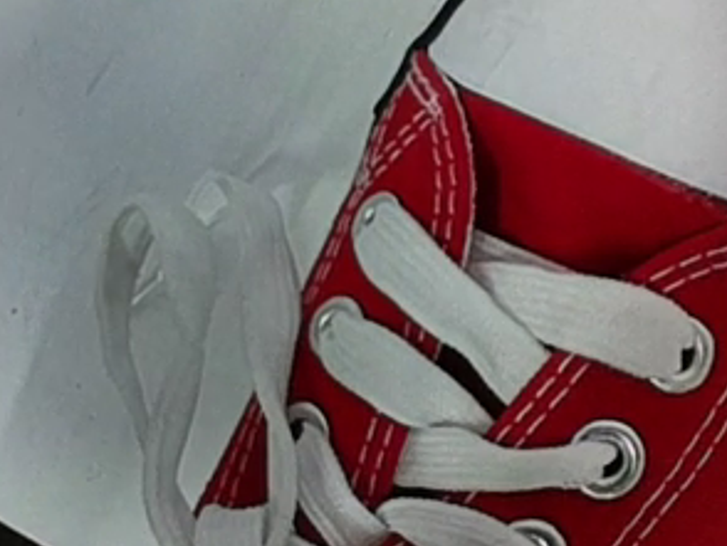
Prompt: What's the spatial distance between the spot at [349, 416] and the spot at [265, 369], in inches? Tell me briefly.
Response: Best guess: 0.6 inches.

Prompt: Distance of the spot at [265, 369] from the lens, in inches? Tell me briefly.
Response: Maybe 5.0 inches.

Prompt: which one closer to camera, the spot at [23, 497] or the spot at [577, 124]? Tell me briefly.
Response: The spot at [577, 124] sits closer.

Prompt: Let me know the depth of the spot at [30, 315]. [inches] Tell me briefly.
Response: Maybe 8.6 inches.

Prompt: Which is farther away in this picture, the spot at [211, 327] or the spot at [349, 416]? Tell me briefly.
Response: The spot at [211, 327] is deeper.

